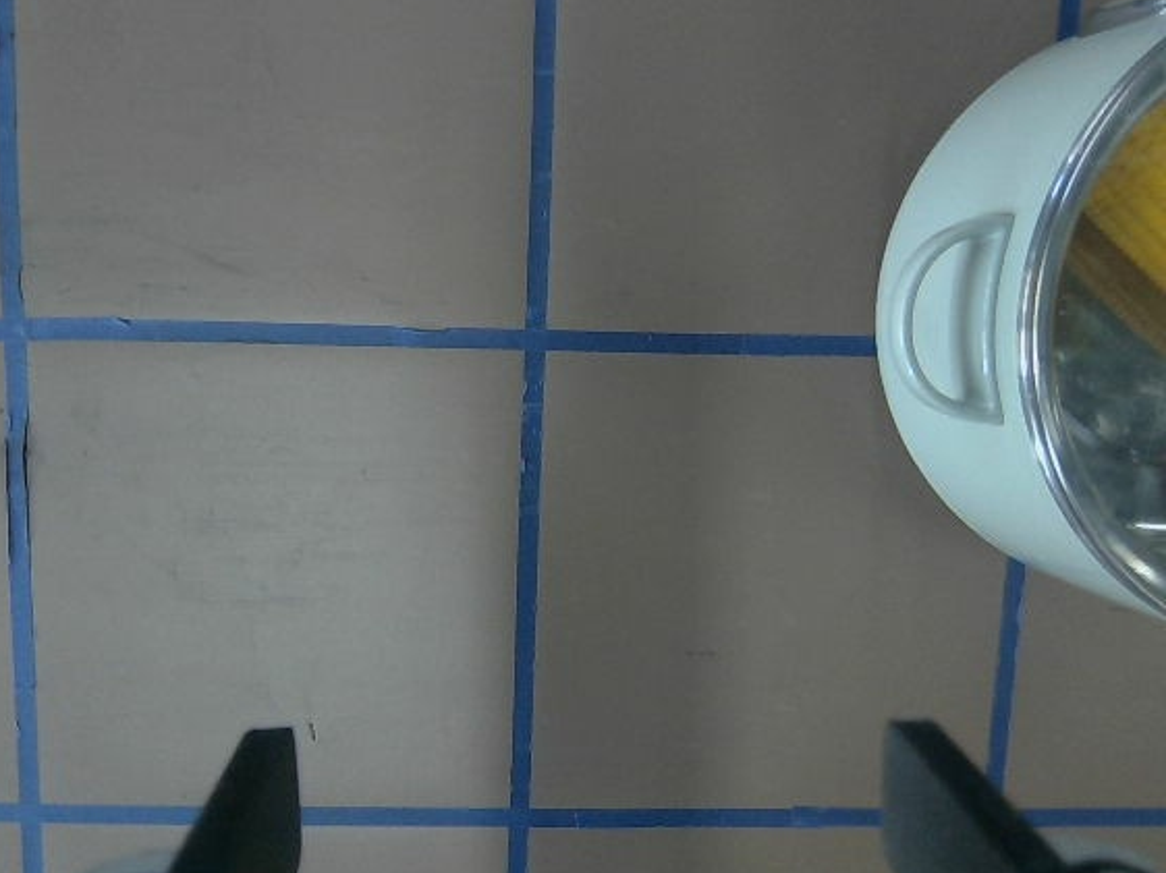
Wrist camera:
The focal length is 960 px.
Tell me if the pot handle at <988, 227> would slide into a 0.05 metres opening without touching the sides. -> yes
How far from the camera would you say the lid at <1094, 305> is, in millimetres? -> 414
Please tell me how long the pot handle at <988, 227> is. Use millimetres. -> 64
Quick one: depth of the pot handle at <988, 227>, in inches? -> 13.1
